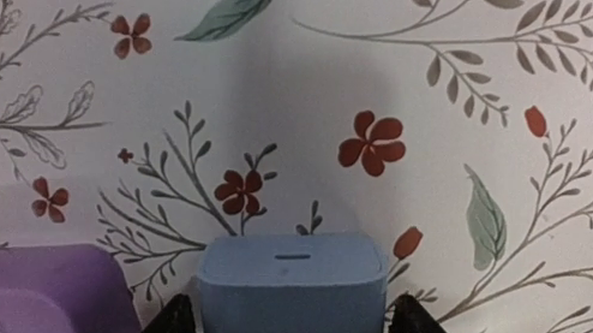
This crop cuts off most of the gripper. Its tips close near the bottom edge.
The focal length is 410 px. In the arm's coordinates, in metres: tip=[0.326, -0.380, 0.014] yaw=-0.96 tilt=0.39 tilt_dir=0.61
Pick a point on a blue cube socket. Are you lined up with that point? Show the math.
Blue cube socket: pixel (292, 304)
Where the gripper would land: (294, 318)
Error right in the image ≈ 0.000 m
Error up in the image ≈ 0.012 m
Image right, in the arm's axes = (cos(yaw), sin(yaw)) = (cos(-0.96), sin(-0.96)) = (0.574, -0.819)
Image up, in the arm's axes = (-sin(yaw), cos(yaw)) = (0.819, 0.574)
Move = error right · image right + error up · image up = 0.000 · (0.574, -0.819) + 0.012 · (0.819, 0.574) = (0.010, 0.007) m
Goal = tip + move = (0.326, -0.380) + (0.010, 0.007) = (0.336, -0.373) m
Distance to move = √(0.010² + 0.007²) = 0.012 m
Lined up (within 0.02 m)? 0.012 < 0.02, so yes
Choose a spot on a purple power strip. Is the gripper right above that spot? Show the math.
Purple power strip: pixel (23, 323)
Where the gripper would land: (294, 318)
Error right in the image ≈ -0.064 m
Error up in the image ≈ 0.001 m
Image right, in the arm's axes = (cos(yaw), sin(yaw)) = (cos(-0.96), sin(-0.96)) = (0.574, -0.819)
Image up, in the arm's axes = (-sin(yaw), cos(yaw)) = (0.819, 0.574)
Move = error right · image right + error up · image up = -0.064 · (0.574, -0.819) + 0.001 · (0.819, 0.574) = (-0.036, 0.053) m
Goal = tip + move = (0.326, -0.380) + (-0.036, 0.053) = (0.290, -0.327) m
Distance to move = √((-0.036)² + 0.053²) = 0.064 m
Lined up (within 0.02 m)? 0.064 ≥ 0.02, so no
